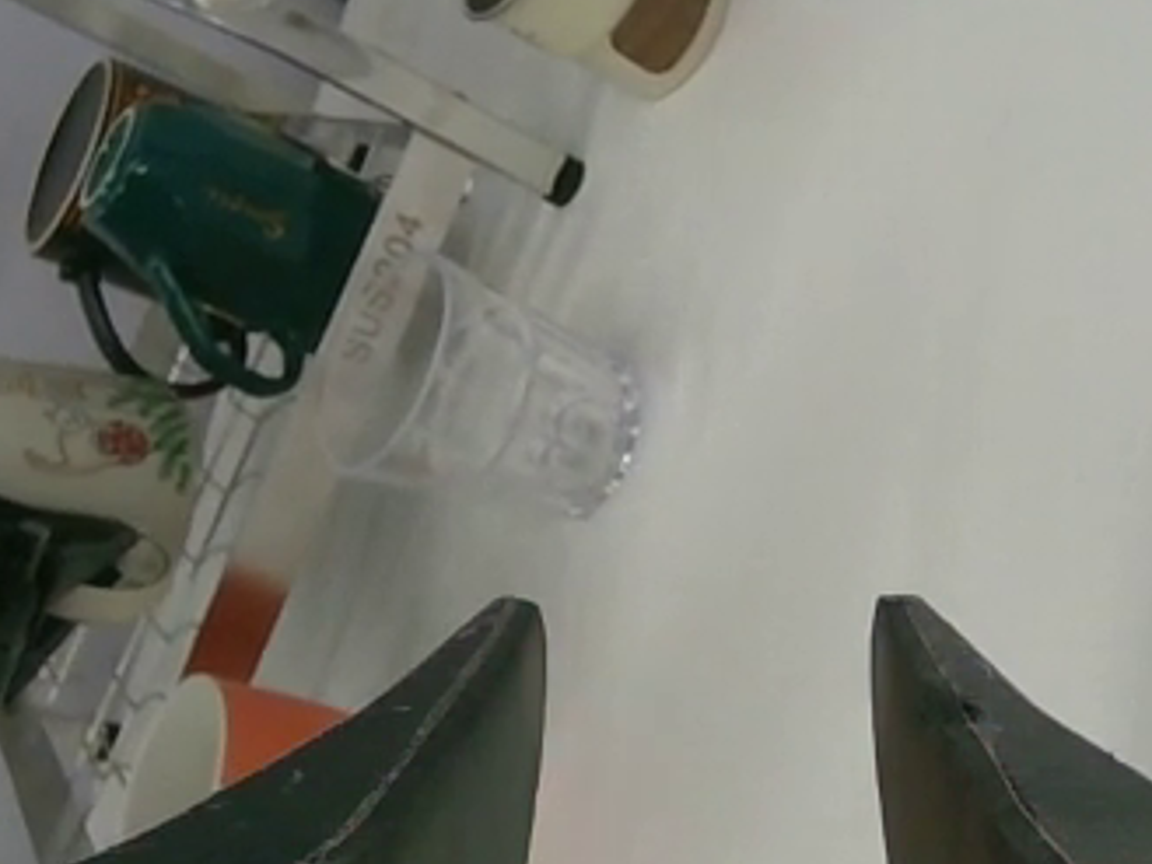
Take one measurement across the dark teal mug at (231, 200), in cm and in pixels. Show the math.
True size ~ 9.0 cm
Edges: (172, 319), (266, 131)
Size in pixels = sqrt((266 - 172)**2 + (319 - 131)**2) = 210 px
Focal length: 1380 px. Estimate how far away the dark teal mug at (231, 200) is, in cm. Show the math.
Depth = focal length * true size / size in pixels = 1380 * 9.0 / 210 = 59.1 cm
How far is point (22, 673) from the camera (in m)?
0.487
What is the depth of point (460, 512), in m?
0.582
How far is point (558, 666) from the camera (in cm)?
49.1
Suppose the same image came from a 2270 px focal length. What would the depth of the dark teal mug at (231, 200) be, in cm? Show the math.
Depth = focal length * true size / size in pixels = 2270 * 9.0 / 210 = 97.3 cm
